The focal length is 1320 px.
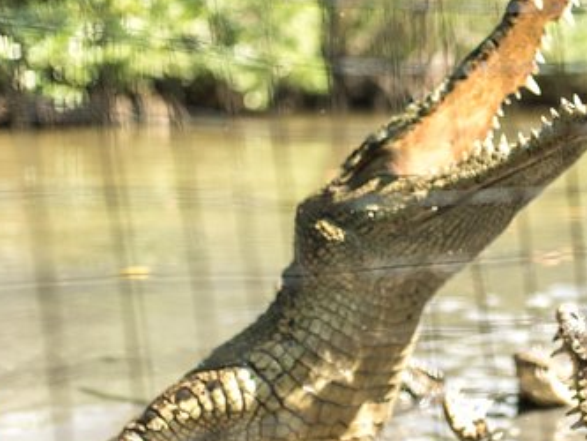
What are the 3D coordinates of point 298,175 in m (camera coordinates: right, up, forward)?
(0.05, 0.41, 12.13)

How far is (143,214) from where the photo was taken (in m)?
9.87

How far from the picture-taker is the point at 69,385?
569cm

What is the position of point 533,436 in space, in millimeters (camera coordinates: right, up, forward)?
(902, -814, 4905)

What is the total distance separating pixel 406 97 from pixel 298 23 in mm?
7123

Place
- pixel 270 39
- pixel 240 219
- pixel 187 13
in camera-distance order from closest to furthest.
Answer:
pixel 270 39 < pixel 187 13 < pixel 240 219

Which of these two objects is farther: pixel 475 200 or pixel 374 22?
pixel 374 22

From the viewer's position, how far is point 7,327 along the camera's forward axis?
21.6ft

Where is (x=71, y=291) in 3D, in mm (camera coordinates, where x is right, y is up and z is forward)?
(-1172, -379, 7090)

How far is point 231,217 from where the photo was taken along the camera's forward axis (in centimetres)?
952

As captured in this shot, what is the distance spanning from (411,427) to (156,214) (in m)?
5.14

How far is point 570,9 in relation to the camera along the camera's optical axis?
4052mm

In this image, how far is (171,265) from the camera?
7.92 meters

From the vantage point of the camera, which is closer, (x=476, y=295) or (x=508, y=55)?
(x=508, y=55)

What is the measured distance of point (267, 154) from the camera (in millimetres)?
13336

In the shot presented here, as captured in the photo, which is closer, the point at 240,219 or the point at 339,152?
the point at 240,219

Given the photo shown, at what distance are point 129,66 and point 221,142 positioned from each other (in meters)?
7.27

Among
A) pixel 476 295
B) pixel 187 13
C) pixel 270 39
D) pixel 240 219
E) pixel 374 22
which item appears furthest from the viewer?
pixel 374 22

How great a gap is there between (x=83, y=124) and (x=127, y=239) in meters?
2.93

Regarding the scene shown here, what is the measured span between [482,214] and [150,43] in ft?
3.64

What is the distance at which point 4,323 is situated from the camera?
6643mm

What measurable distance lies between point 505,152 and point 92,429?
219cm

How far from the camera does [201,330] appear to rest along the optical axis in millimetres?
6529
